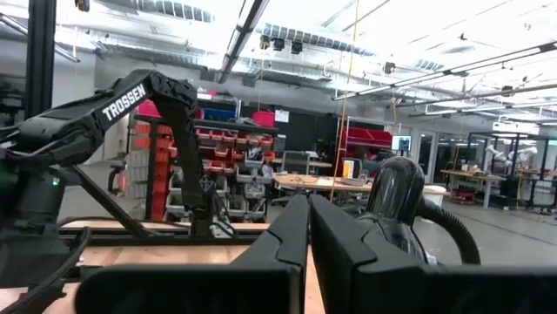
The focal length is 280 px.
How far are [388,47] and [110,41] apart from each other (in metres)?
4.525

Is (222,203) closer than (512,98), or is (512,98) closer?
(222,203)

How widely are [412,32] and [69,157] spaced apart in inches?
186.75

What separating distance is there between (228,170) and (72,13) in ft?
12.073

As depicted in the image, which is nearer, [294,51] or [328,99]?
[294,51]

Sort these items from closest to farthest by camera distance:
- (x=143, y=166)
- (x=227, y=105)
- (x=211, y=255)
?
(x=211, y=255) < (x=143, y=166) < (x=227, y=105)

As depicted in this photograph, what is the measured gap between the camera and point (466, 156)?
4969 mm

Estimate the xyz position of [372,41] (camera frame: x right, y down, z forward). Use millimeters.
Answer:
(1476, -1865, 4475)

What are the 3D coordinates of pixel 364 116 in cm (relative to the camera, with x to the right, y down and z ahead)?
(156.8, -77.7, 521.6)

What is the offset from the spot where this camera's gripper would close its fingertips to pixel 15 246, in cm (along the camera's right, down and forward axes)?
(-27.4, 6.9, 16.9)

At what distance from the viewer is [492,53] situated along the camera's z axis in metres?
4.447

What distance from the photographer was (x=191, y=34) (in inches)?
172.95

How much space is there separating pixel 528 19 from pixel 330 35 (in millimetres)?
2505

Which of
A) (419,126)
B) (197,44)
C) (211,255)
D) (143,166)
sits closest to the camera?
(211,255)

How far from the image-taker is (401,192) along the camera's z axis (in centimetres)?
32.9

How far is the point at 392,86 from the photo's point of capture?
5.030 metres

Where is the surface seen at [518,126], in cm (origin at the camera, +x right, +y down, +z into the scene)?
(431.4, -58.5, 503.5)

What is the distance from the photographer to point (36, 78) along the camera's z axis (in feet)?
1.912

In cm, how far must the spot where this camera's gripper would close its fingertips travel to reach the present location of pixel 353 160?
306.9

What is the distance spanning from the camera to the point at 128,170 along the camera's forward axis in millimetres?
2623

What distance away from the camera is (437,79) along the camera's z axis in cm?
505.5

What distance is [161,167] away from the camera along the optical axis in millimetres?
2445

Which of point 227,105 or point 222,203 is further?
point 227,105

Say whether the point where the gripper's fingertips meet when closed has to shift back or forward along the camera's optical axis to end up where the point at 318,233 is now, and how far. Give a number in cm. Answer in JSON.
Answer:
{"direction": "back", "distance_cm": 2.3}

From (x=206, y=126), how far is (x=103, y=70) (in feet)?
12.114

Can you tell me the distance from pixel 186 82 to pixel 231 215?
6.177 feet

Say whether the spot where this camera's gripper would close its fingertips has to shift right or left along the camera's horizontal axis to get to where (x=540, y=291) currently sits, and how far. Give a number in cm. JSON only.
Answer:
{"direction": "right", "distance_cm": 2.1}
